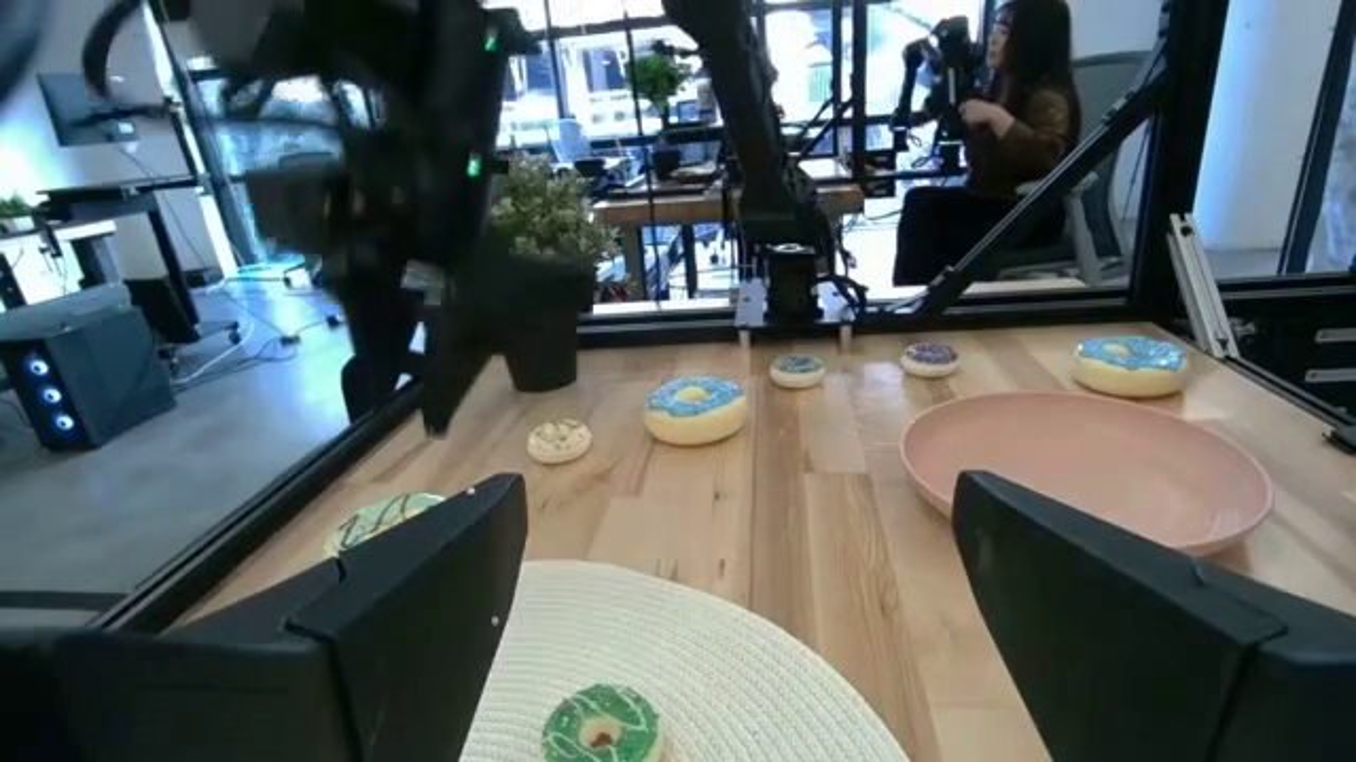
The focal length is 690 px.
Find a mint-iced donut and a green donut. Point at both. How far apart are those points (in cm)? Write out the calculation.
Mint-iced donut: at (700, 405), depth ≈ 53.3 cm
Green donut: at (600, 729), depth ≈ 27.4 cm
Offset in the image plane ≈ 13.2 cm
Depth offset = 53.3 − 27.4 = 25.9 cm
Distance = √(offset in the image plane² + depth offset²) = √(13.2² + 25.9²) = 29.1 cm
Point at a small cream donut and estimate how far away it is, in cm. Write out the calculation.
Position in the image: (797, 369)
Opposite edges: (770, 371), (825, 371)
Size in pixels = 825 − 770 = 55 px
True size ≈ 4.9 cm
Distance = focal length × true size / size in pixels = 690 × 4.9 / 55 = 61.5 cm
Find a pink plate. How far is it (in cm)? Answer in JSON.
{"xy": [1113, 456], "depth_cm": 43.9}
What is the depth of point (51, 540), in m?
2.169
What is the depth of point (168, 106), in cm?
378.7
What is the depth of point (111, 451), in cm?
283.1
